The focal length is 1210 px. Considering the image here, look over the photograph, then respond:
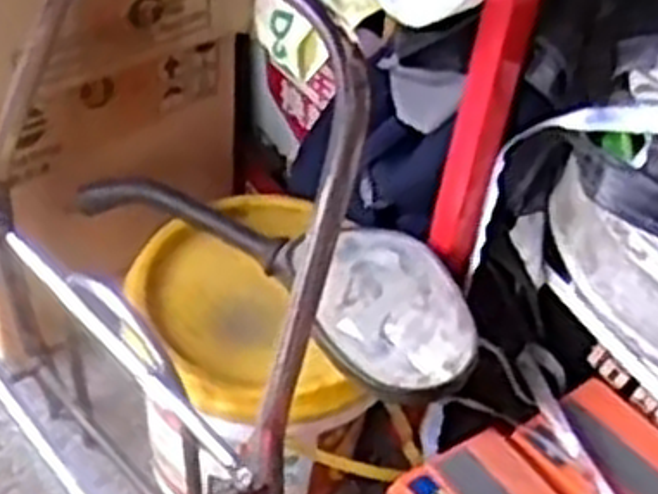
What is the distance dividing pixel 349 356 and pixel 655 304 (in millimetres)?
168

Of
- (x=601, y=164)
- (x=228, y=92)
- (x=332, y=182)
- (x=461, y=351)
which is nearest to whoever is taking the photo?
(x=332, y=182)

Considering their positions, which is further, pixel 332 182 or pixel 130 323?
pixel 130 323

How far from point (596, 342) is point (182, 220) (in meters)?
0.268

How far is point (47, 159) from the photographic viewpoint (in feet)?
2.587

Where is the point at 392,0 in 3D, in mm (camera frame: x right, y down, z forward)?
(34, -131, 649)

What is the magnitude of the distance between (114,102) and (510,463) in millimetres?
341

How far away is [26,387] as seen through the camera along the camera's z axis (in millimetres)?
855

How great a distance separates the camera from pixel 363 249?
73.4 centimetres

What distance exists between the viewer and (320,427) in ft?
2.388

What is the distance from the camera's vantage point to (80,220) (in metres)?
0.823

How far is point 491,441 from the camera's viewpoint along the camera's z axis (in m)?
0.697

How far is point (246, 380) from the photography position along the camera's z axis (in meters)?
0.701

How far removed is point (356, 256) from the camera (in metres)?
0.728

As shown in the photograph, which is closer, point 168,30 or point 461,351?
point 461,351

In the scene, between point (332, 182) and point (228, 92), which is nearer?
point (332, 182)

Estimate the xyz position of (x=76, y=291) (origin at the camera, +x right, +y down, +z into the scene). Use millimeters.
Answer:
(-145, 25, 689)

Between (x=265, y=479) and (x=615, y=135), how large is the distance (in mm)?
264

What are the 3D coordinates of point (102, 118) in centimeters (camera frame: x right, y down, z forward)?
(-15.0, -8.6, 79.5)

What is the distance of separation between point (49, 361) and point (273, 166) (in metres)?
0.230

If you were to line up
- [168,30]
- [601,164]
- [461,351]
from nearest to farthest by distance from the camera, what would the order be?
[601,164] < [461,351] < [168,30]

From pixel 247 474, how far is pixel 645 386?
25.6 cm

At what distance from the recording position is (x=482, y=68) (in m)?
0.661
